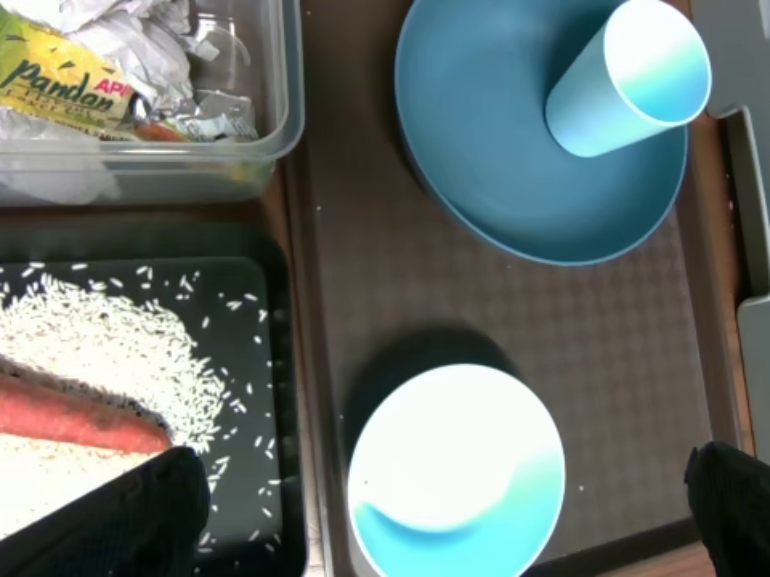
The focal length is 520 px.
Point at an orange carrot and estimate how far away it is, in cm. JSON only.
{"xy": [37, 407], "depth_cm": 23.2}
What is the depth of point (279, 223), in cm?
29.7
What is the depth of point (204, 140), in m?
0.230
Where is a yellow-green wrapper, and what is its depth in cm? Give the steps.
Pixel: (45, 80)
Endpoints: (35, 116), (64, 35)
Span in the image = √((64 − 35)² + (116 − 35)²) = 86 px
Physical span ≈ 4.0 cm
Distance = focal length × physical span / span in the image = 520 × 4.0 / 86 = 24.2 cm
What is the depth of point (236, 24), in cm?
30.0
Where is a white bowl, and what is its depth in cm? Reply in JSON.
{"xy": [456, 472], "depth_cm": 31.1}
